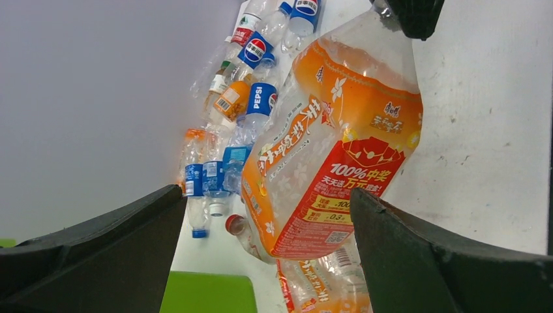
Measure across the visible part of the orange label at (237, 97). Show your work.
Real size ≈ 9.1 cm
Endpoints: (223, 114), (249, 85)
Size in the image = √((249 − 223)² + (114 − 85)²) = 39 px
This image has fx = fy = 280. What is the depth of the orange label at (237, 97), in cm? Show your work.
Depth = focal length × real size / size in the image = 280 × 9.1 / 39 = 65.3 cm
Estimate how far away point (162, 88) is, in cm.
70.3
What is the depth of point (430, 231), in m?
0.087
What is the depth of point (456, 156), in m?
0.372
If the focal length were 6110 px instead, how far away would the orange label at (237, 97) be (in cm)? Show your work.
Depth = focal length × real size / size in the image = 6110 × 9.1 / 39 = 1425.7 cm
